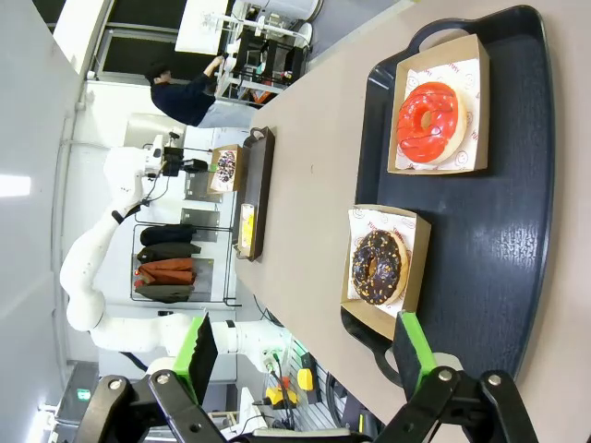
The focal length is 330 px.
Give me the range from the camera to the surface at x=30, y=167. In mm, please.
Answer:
About 2511mm.
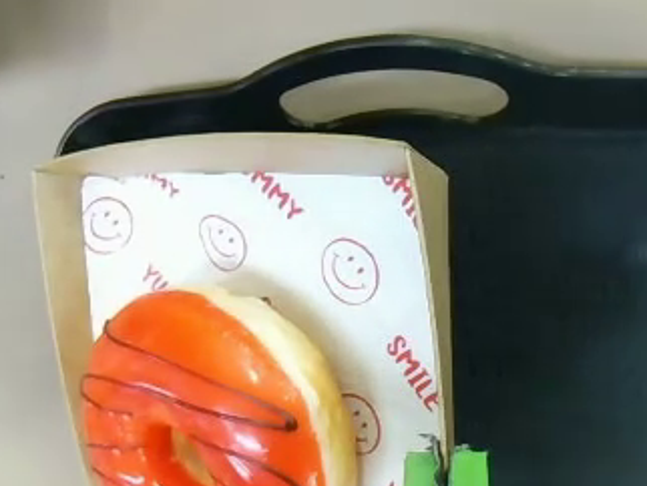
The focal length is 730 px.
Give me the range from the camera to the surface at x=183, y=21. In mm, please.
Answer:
About 298mm.
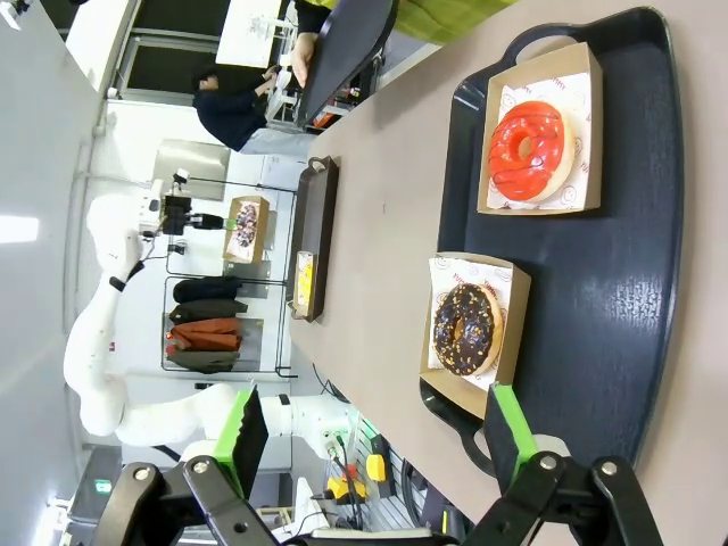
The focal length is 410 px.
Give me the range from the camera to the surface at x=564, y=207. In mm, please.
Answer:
About 309mm.
